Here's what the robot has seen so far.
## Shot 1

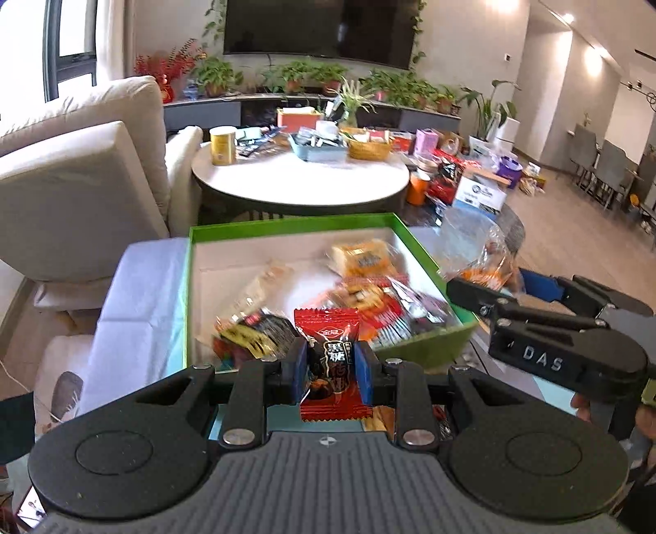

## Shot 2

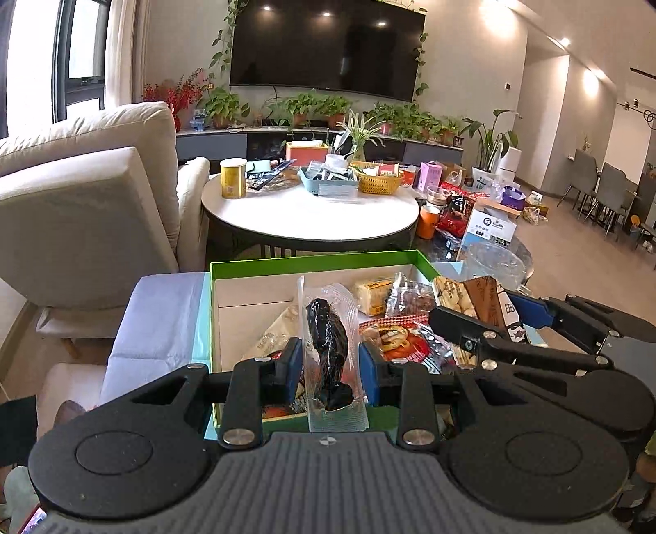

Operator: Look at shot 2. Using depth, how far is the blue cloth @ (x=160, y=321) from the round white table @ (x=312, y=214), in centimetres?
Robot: Approximately 59.6 centimetres.
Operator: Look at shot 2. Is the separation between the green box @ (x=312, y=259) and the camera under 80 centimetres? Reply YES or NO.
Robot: YES.
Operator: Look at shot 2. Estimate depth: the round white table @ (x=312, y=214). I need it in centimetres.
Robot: Approximately 86.3 centimetres.
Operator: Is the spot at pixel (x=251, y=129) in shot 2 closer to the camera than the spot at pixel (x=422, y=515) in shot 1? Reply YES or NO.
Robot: NO.
